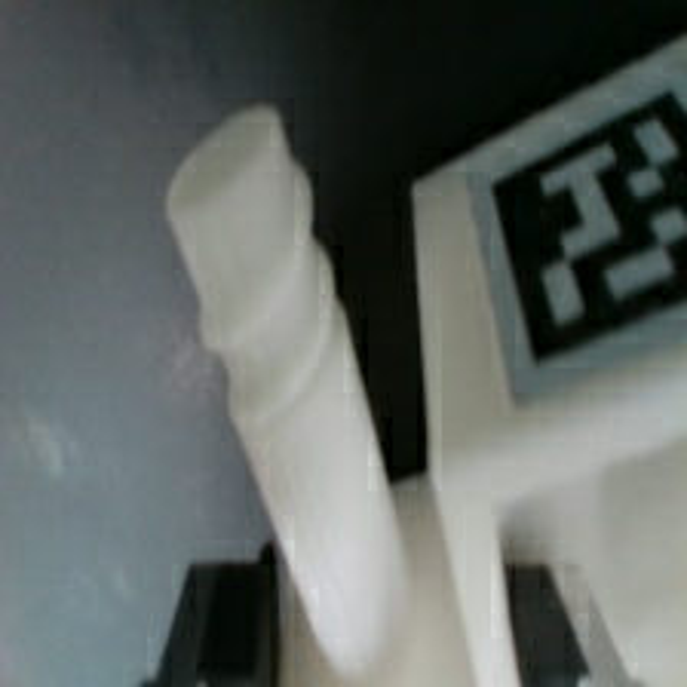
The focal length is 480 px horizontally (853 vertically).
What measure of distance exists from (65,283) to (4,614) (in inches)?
2.37

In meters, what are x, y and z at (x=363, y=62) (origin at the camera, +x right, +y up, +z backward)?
(0.002, 0.021, -0.065)

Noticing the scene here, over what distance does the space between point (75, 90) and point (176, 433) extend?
37mm

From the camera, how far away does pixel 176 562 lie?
0.330 feet

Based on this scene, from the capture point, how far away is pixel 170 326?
8.1 centimetres

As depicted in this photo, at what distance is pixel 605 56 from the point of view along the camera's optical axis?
64mm

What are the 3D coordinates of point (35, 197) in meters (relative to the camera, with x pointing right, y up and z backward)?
(-0.048, 0.012, -0.075)

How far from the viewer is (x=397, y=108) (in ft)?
0.22

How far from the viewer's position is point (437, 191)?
69 mm

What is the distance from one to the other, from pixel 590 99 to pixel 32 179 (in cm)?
8.1

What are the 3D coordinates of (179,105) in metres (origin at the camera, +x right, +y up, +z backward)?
(-0.024, 0.018, -0.068)

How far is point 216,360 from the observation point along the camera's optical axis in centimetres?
8.3

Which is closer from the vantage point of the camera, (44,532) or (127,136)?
(127,136)

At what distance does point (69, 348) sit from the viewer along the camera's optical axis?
8.4cm

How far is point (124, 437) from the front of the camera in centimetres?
9.0

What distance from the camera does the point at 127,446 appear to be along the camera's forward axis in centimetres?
9.1

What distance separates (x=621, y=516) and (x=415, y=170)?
0.05 metres

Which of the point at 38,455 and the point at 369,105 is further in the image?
the point at 38,455

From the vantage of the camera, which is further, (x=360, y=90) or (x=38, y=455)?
(x=38, y=455)
